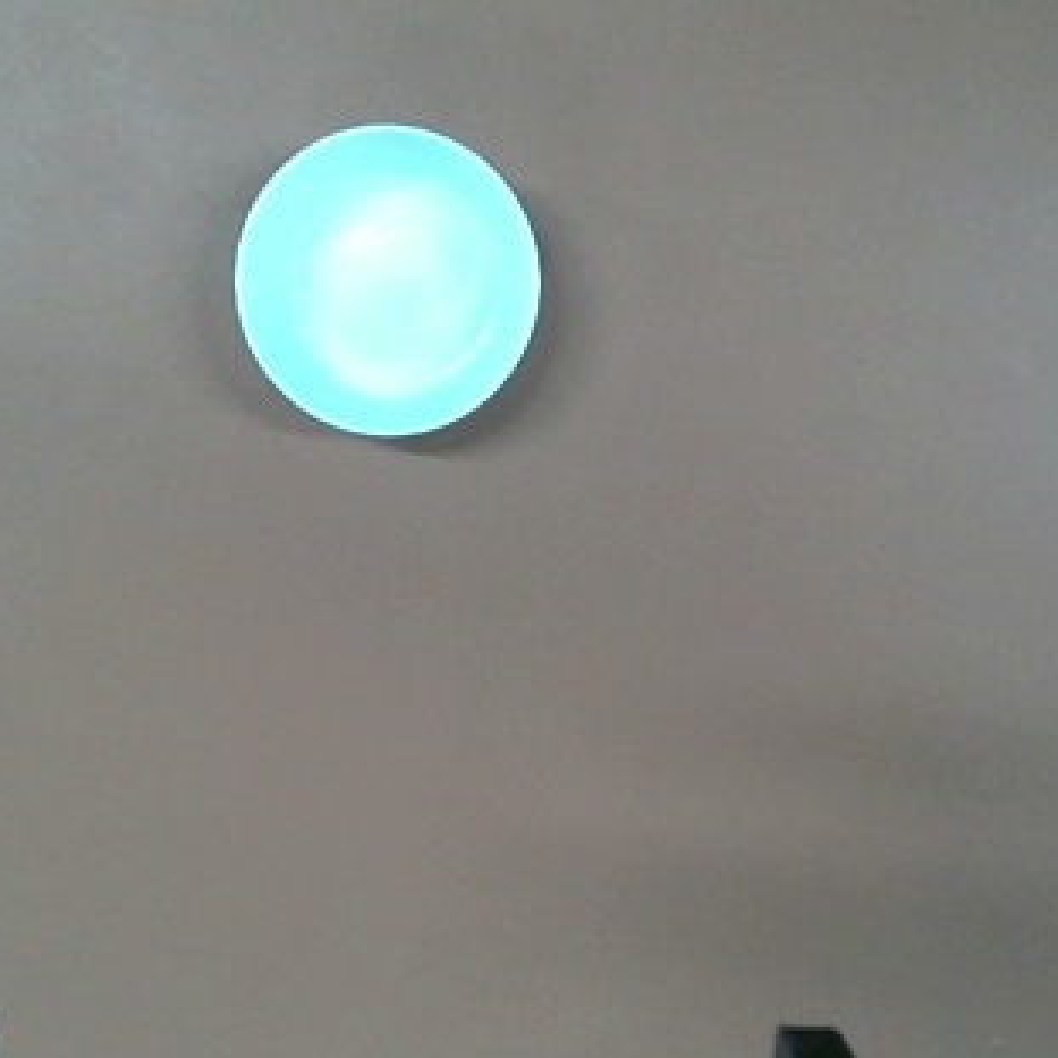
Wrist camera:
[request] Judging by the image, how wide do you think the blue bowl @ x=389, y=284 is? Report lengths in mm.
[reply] 122 millimetres
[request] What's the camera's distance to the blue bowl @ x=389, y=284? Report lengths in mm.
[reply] 549 millimetres
